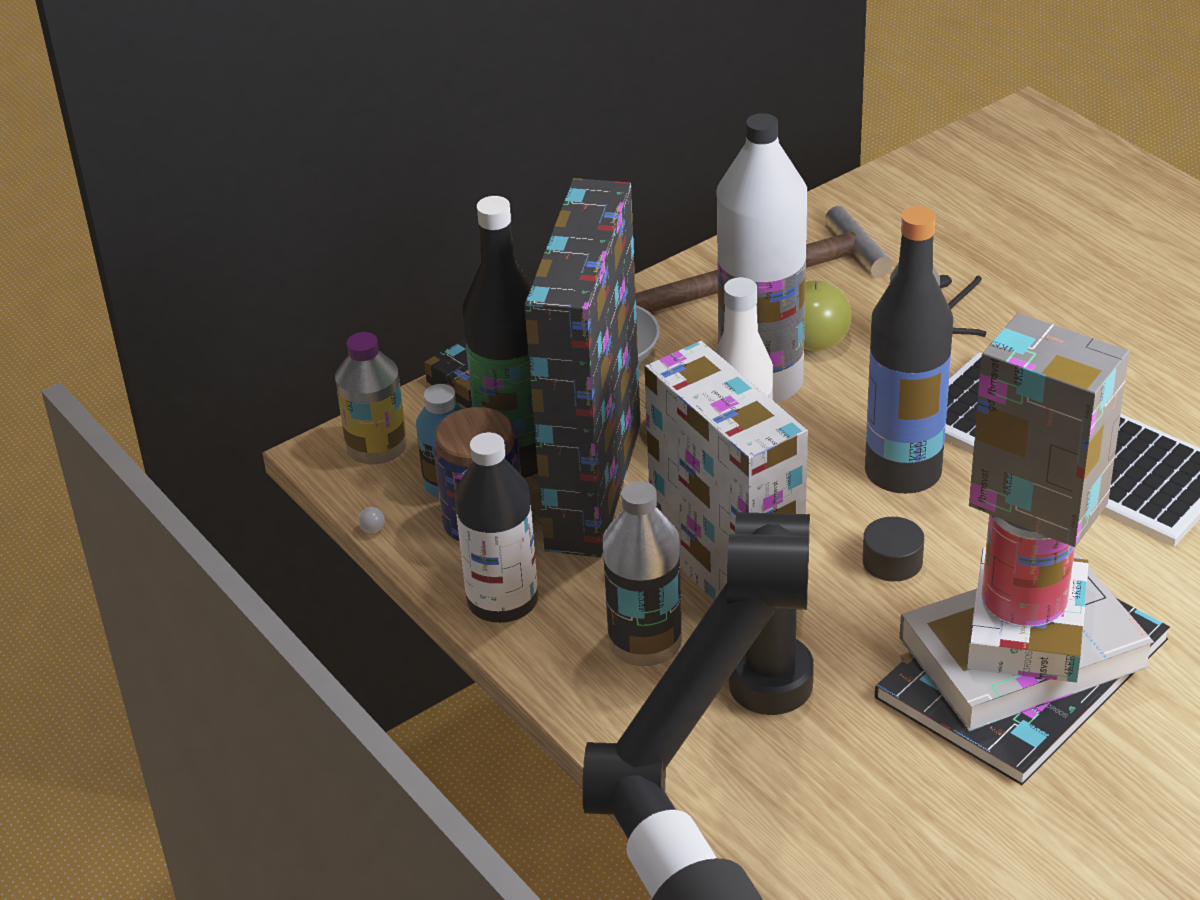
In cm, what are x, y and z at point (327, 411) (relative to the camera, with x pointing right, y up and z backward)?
(-33.3, 4.7, -271.1)

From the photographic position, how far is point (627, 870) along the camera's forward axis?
2891mm

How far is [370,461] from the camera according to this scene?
222.8cm

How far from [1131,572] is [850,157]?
1143mm

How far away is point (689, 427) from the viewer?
1962 mm

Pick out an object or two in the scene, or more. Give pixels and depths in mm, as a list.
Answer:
- box (717, 455): 1937 mm
- can (1025, 574): 1862 mm

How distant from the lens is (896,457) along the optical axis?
2135 millimetres

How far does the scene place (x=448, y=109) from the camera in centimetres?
258.2

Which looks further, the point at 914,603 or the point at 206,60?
the point at 206,60

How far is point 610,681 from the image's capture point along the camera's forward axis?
6.523ft

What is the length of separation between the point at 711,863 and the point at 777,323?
0.73 metres

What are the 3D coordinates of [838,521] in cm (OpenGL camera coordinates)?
(23.0, -6.9, -213.7)

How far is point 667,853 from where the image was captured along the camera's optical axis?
165.6 centimetres

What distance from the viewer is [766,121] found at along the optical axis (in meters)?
2.11

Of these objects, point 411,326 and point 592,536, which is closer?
point 592,536

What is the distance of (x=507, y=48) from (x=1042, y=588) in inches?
41.09

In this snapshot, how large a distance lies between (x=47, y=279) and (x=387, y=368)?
195.4cm

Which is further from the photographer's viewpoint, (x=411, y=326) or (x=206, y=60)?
(x=411, y=326)
